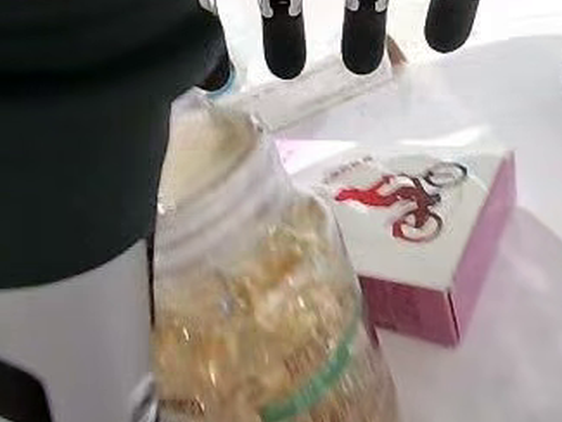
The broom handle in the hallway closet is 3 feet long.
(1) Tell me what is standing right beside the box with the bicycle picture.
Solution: A clear plastic container with small golden-brown pieces showing through it is next to the box.
(2) Relative to the camera, is the pink-and-white box at (x=421, y=232) nearer than point (x=303, y=165)? True or false?
Solution: True.
(3) Please identify which of point (x=462, y=127) and point (x=561, y=236) is nearest the camera.
Solution: The nearer one is point (x=561, y=236).
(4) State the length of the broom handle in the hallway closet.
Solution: The broom handle is 3 feet long.
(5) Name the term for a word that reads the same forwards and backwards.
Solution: A palindrome
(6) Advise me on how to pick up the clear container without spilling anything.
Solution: Grip it gently around the body and keep it upright, since it looks like it could be open at the top and the plastic may flex.
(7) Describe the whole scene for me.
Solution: A clear container with golden-brown pieces visible through it stands close to the camera, next to a box printed with a red figure and a bicycle. Both are on a pale surface, with other items partly visible behind them. Black gripper parts show along the top and left of the view.
